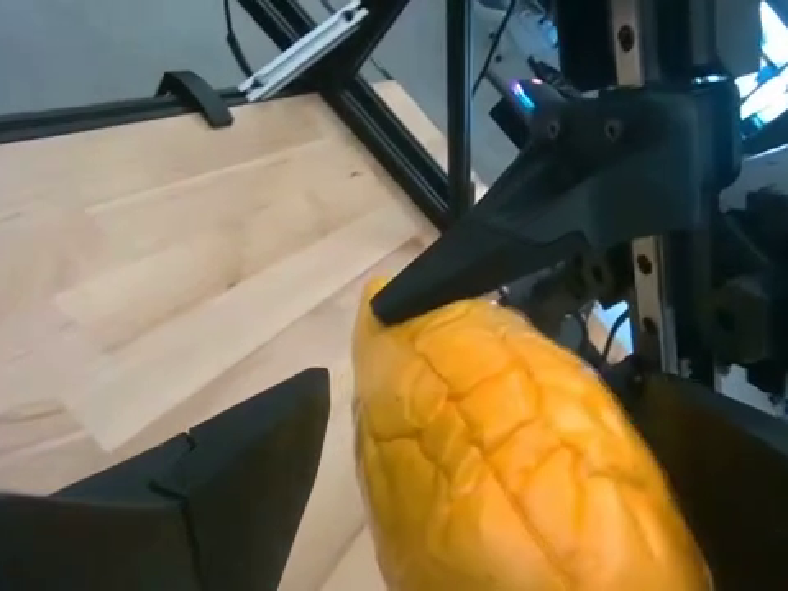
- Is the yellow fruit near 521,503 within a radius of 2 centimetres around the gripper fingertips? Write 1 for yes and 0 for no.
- 0
